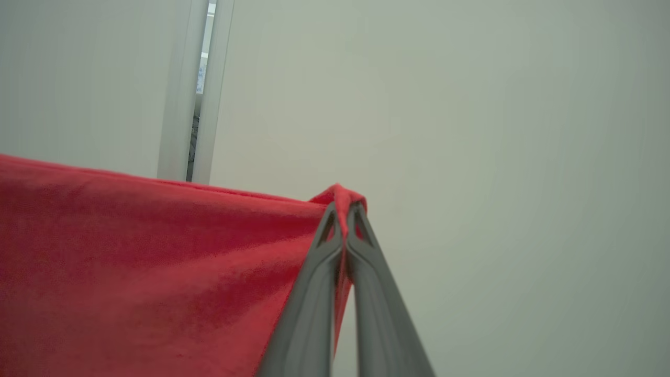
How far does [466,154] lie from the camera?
0.441 m

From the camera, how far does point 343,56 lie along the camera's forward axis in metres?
0.418

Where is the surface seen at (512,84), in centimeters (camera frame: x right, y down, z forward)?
(30.3, -17.8, 43.2)

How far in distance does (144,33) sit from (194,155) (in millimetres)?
207

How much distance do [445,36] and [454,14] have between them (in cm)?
3.9

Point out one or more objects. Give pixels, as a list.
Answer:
- garment (130, 251)

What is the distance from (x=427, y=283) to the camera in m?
0.450

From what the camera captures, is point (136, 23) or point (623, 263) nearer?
point (136, 23)

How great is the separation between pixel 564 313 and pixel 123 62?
0.884m

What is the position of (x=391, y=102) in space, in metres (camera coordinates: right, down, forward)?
(0.095, -0.143, 0.428)

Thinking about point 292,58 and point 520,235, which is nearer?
point 292,58

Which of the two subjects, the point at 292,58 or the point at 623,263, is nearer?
the point at 292,58

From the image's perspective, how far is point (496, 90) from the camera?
1.418ft

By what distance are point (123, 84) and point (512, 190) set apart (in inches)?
26.42

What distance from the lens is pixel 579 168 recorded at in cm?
45.2

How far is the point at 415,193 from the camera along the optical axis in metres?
0.442

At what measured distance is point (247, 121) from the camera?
420mm

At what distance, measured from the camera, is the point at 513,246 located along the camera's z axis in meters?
0.456
